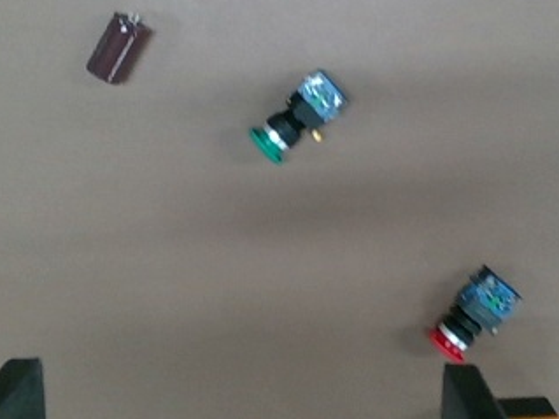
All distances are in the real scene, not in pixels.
As the crow flies, pixel (212, 174) to pixel (386, 293) is 179mm.
Relative to the camera, pixel (444, 304) sits at a depth of 590mm.
The distance from the camera to pixel (200, 295) comes out to 597mm.
In camera coordinates, pixel (370, 258) has a depth of 581mm.
The real-world distance between pixel (444, 304) and pixel (188, 311) is approximately 220mm.
Relative to the camera, pixel (386, 293) sits at a depth of 590mm.
The range from the camera to pixel (212, 174) is 566mm.
Along the camera's viewing axis, pixel (188, 311) is 602mm out.
